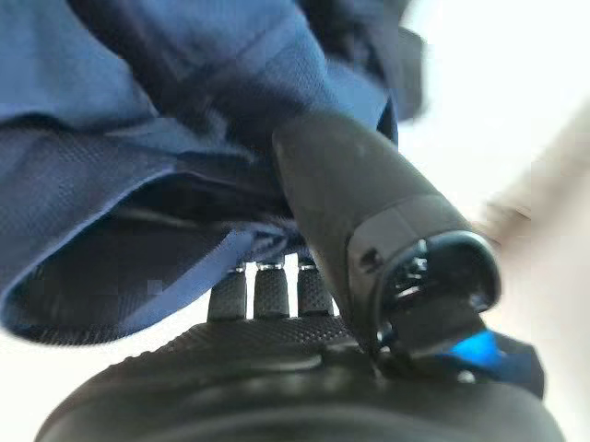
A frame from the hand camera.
From this vantage point, how far off is point (x=384, y=328) (cm)?
5.4
